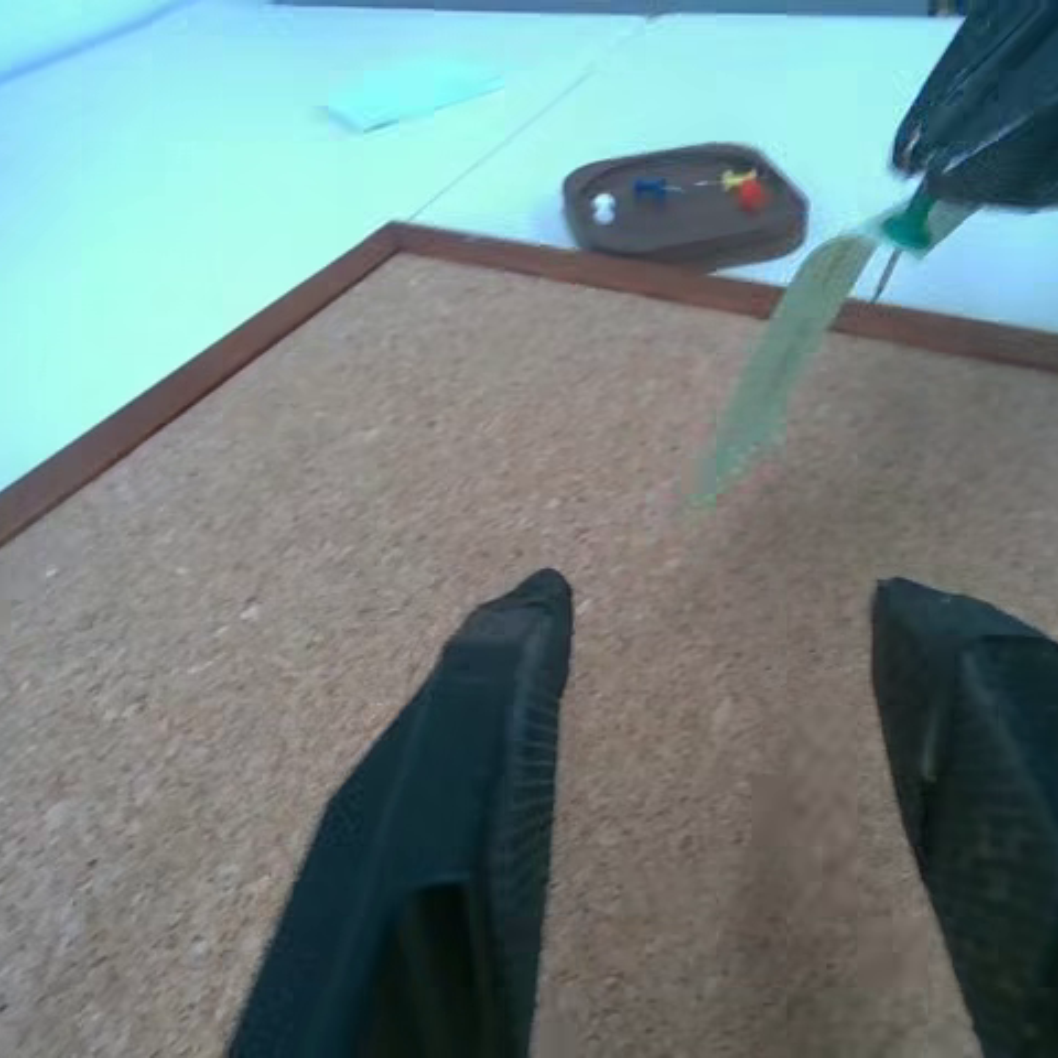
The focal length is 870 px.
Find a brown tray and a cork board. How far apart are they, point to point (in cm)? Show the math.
Brown tray: pixel (702, 230), depth ~ 31.9 cm
Cork board: pixel (173, 662), depth ~ 18.4 cm
Difference in the image plane ~ 18.6 cm
Depth difference = 31.9 - 18.4 = 13.5 cm
Total distance = sqrt(difference in the image plane**2 + depth difference**2) = sqrt(18.6**2 + 13.5**2) = 23.0 cm
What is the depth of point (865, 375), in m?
0.243
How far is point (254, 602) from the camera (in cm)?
19.5
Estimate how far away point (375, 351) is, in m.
0.270
